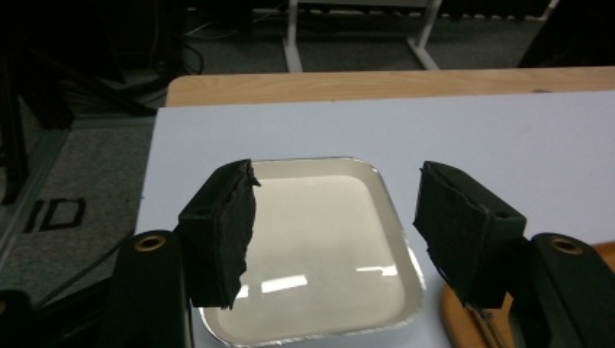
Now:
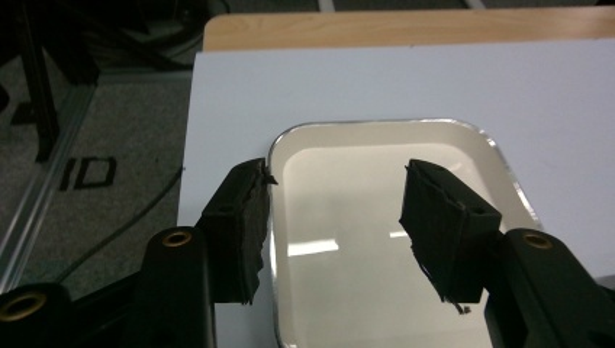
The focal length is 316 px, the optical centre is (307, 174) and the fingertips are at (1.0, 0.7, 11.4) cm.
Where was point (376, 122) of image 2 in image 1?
[296, 160]
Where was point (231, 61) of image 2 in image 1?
[187, 114]
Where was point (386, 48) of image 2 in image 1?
[313, 103]
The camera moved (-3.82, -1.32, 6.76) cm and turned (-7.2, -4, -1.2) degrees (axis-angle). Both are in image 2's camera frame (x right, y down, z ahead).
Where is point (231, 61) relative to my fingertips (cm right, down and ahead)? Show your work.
In image 1: (187, 114)
Lens distortion: small
With the camera's turn undone = (187, 114) rotated by (7.2, 4, 1.2) degrees = (210, 71)
Shift in x = 210 - 231 = -21 px
Pixels from centre = 210 - 307 = -97 px
Depth = (focal length * move right - pixels from centre * move ahead) / shift = (316 * (-3.82) - (-97) * 6.76) / (-21) = (-1207.12 - (-655.72)) / (-21) = -551.4 / (-21) = 26.3 cm
Right of the camera = (x - centre x) * depth / focal length = (231 - 307) * 26.3 / 316 = -6.3 cm
Down from the camera = (y - centre y) * depth / focal length = (61 - 174) * 26.3 / 316 = -9.4 cm
Offset = (right, down, depth) - fingertips = (-6.3, -9.4, 26.3) - (1.0, 0.7, 11.4) = (-7.3, -10.1, 14.9) cm
Would closing now pinch that exact spot? no
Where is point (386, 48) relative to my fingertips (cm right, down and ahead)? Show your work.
In image 1: (313, 103)
Lens distortion: small
With the camera's turn undone = (313, 103) rotated by (7.2, 4, 1.2) degrees = (338, 60)
Shift in x = 338 - 386 = -48 px
Pixels from centre = 338 - 307 = 31 px
Depth = (focal length * move right - pixels from centre * move ahead) / shift = (316 * (-3.82) - 31 * 6.76) / (-48) = (-1207.12 - 209.56) / (-48) = -1416.68 / (-48) = 29.5 cm
Right of the camera = (x - centre x) * depth / focal length = (386 - 307) * 29.5 / 316 = 7.4 cm
Down from the camera = (y - centre y) * depth / focal length = (48 - 174) * 29.5 / 316 = -11.8 cm
Offset = (right, down, depth) - fingertips = (7.4, -11.8, 29.5) - (1.0, 0.7, 11.4) = (6.4, -12.5, 18.1) cm
Would closing now pinch that exact spot? no
